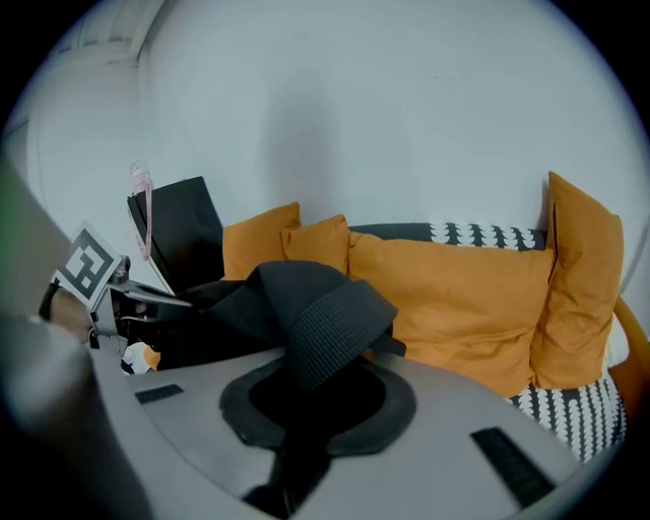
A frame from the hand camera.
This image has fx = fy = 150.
Does the gap between the lens and pixel 394,218 exceed 87 cm?
(A) Yes (B) No
-> B
camera distance: pixel 408,177 less than pixel 433,296?
(A) No (B) Yes
-> A
Is it pixel 302,221 or pixel 393,303 that's farther from the camera?
(A) pixel 393,303 (B) pixel 302,221
-> B
Length of the straight line joining pixel 335,255 and pixel 433,296?
(A) 22.3 cm (B) 10.4 cm (C) 47.8 cm (D) 102.4 cm
-> A
Compute the depth of pixel 416,212 in camera coordinates.
(A) 19.0 cm (B) 67.7 cm (C) 10.1 cm (D) 35.9 cm
-> D
